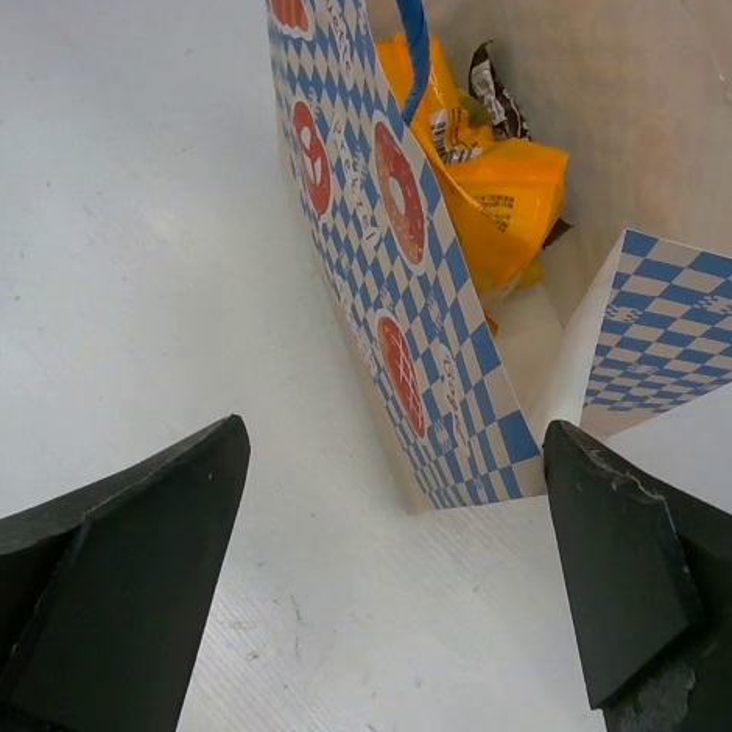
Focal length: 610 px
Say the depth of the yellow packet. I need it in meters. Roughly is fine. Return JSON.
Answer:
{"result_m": 0.30}
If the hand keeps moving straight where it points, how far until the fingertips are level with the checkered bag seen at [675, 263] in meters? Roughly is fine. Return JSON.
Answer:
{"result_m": 0.05}
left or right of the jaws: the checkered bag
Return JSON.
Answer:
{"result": "right"}
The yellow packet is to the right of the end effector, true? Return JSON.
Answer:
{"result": true}
